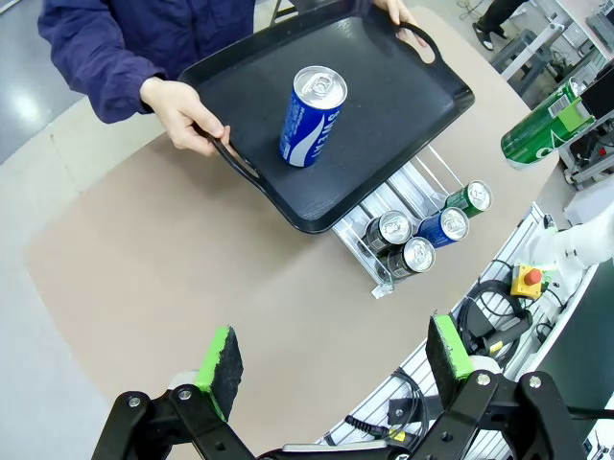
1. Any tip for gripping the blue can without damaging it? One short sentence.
Grip it gently around the middle and keep it upright so the thin wall doesn't dent.
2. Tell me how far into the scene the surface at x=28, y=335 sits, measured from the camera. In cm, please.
116.5 cm.
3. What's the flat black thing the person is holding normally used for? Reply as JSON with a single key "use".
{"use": "carrying and serving food or drinks"}
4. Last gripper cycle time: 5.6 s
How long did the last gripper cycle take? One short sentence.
The last gripper cycle took 5.6 s.
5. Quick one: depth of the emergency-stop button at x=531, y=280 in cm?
71.7 cm.
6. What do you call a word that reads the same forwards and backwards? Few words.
A palindrome
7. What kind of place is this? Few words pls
A robotics lab or workshop
